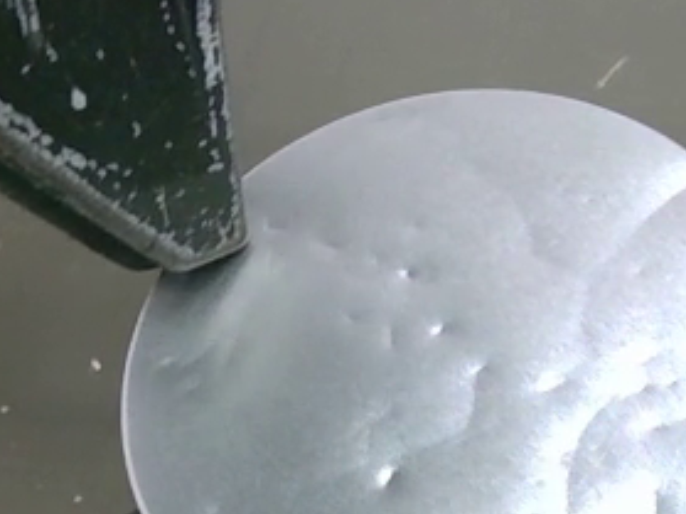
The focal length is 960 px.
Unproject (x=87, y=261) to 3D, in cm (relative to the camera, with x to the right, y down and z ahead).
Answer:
(-5.7, 0.2, 22.7)

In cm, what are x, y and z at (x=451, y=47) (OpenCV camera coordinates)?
(2.7, -5.0, 24.0)

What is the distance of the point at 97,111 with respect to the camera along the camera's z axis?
10.9cm

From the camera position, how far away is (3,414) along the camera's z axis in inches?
8.19

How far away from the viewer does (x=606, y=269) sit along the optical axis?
113 mm

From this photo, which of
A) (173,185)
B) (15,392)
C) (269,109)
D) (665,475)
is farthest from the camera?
(269,109)

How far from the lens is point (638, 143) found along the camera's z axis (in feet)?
0.406

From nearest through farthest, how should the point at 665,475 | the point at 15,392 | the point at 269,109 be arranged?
the point at 665,475 → the point at 15,392 → the point at 269,109

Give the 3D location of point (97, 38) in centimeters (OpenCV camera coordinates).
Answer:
(-2.5, -2.2, 10.7)

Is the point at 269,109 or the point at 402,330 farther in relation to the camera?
the point at 269,109

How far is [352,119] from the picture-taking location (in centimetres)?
13.8

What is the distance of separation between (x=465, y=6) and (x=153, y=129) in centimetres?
15.1

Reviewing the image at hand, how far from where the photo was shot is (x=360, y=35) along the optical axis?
0.250 meters

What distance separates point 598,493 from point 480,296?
0.029 metres

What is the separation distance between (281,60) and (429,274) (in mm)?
145

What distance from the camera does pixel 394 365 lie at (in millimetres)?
112

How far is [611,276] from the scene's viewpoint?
0.112m

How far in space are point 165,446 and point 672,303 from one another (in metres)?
0.061

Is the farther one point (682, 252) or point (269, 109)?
point (269, 109)

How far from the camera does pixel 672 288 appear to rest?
0.109m

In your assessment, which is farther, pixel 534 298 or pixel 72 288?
pixel 72 288

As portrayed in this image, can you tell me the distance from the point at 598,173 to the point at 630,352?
1.07 inches
